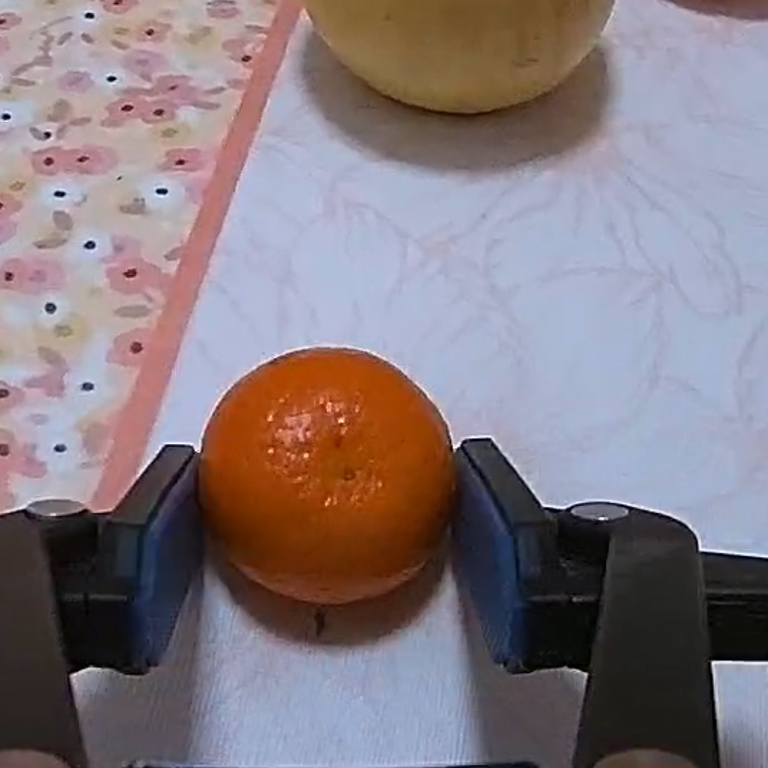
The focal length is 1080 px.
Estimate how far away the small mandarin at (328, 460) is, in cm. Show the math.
Actual size ≈ 3.6 cm
Endpoints: (328, 347), (328, 608)
Apparent size = 608 − 347 = 261 px
Distance = focal length × actual size / apparent size = 1080 × 3.6 / 261 = 14.9 cm
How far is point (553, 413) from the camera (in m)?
0.183
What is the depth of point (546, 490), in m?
0.172
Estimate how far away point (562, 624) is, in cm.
10.3
